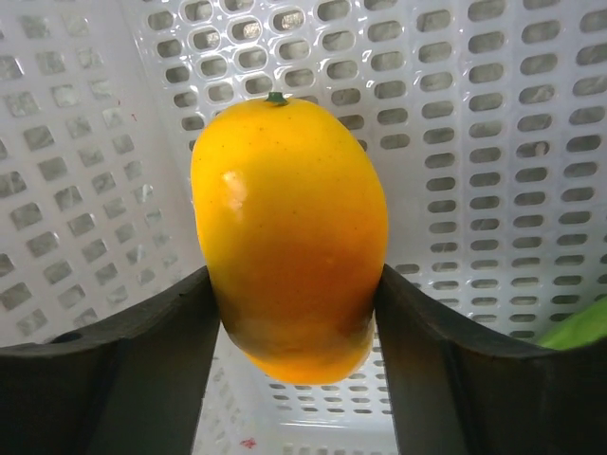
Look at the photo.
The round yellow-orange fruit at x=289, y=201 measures 6 centimetres across.
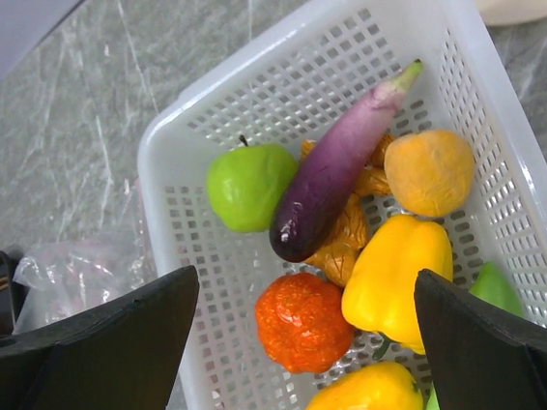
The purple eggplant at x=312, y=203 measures 4 centimetres across.
